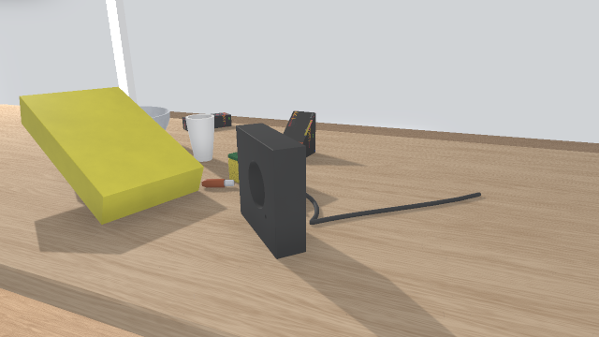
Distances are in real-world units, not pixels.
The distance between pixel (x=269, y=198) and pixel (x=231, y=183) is 19.3 centimetres.
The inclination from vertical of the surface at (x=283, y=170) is 0°.
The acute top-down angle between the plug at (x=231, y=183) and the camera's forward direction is 89°.
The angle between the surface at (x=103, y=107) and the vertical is 66°.
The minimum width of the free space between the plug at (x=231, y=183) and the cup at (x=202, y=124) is 12.1 centimetres.
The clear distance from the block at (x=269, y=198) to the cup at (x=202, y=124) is 22.3 centimetres.
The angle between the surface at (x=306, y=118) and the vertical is 48°.
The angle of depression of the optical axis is 18°.
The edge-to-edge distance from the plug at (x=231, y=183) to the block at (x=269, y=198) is 8.5 centimetres.
